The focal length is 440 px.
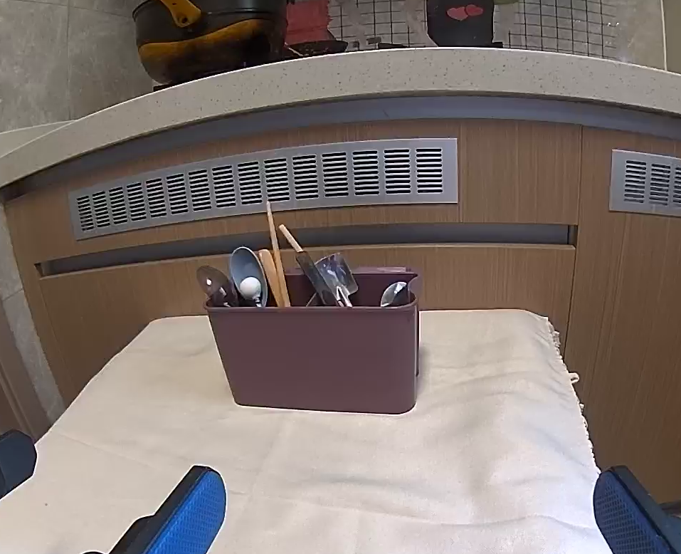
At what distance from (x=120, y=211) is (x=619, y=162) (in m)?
0.682

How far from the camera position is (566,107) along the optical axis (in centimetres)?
44.0

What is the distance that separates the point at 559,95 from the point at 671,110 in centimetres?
14.5

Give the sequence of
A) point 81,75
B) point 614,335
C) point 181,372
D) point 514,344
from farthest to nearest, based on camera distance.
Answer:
point 81,75
point 614,335
point 181,372
point 514,344

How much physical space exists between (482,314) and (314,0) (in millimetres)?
895

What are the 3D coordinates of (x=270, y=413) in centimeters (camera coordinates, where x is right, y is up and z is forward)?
(-6.8, -12.3, 38.9)

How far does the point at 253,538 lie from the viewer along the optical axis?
25.4cm

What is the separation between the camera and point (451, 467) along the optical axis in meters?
0.292

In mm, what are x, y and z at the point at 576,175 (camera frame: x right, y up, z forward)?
(276, 131, 463)

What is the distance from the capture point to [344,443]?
33.8 cm

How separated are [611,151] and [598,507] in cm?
48.9

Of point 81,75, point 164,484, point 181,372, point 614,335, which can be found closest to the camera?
point 164,484

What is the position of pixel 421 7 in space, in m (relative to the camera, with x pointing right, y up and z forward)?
(0.165, 0.661, 0.908)

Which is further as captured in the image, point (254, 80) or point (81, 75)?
point (81, 75)

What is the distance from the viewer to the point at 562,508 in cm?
23.0

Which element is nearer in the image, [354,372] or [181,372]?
[354,372]

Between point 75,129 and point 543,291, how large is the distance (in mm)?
701

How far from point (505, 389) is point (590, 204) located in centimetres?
27.0

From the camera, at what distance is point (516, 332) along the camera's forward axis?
460 millimetres

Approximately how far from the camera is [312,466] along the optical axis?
316 mm

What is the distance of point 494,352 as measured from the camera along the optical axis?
0.431m

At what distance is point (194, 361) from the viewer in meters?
0.495

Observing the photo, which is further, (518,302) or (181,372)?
(518,302)
